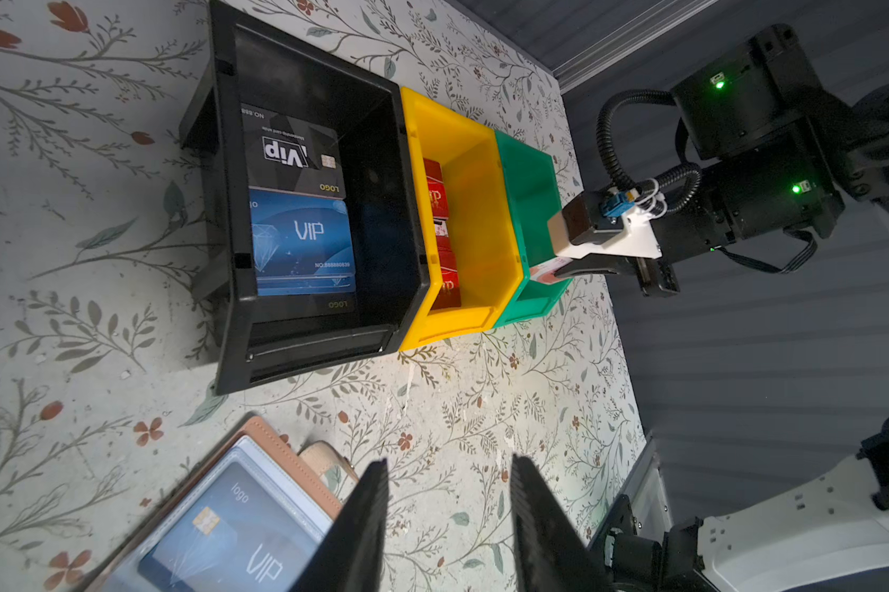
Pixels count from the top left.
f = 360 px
Measure how far the black bin at (273, 346) is from the gripper's fingertips.
13.9 centimeters.
